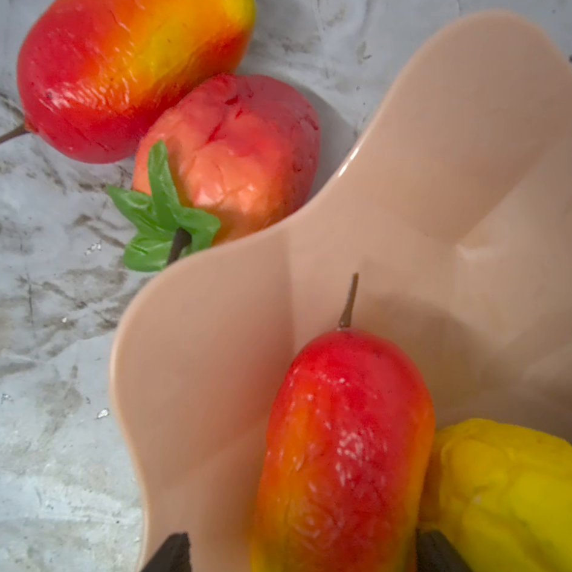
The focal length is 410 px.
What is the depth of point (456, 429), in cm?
11.0
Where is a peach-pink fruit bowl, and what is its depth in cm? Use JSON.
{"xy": [519, 182], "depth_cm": 11.9}
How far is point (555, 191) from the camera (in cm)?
12.1
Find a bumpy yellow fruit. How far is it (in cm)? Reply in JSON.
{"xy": [550, 528], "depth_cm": 8.8}
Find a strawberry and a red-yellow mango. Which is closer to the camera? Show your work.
Strawberry: at (238, 151), depth: about 11.2 cm
Red-yellow mango: at (340, 497), depth: about 8.7 cm
Comparison: 8.7 < 11.2
Answer: red-yellow mango
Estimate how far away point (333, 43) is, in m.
0.16
